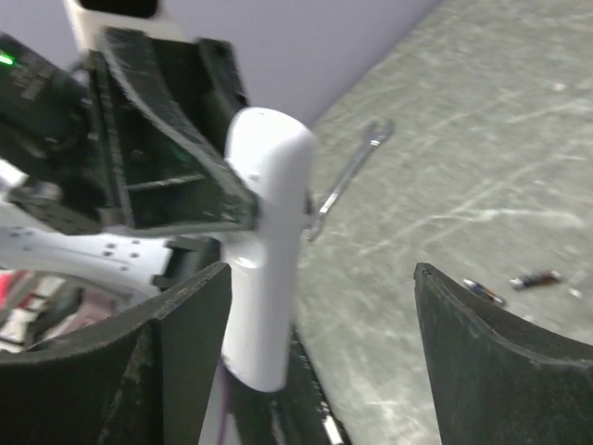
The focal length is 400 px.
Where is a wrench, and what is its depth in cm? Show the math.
Position in the image: (379, 132)
Endpoints: (310, 226), (388, 119)
Size in the image = √((388 - 310)² + (226 - 119)²) = 132 px
Real size ≈ 20.3 cm
Depth = focal length · real size / size in the image = 400 · 20.3 / 132 = 61.5 cm
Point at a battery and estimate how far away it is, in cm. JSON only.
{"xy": [543, 278], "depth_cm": 37.0}
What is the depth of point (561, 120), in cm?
45.1
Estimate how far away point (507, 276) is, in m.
0.397
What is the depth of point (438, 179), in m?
0.507
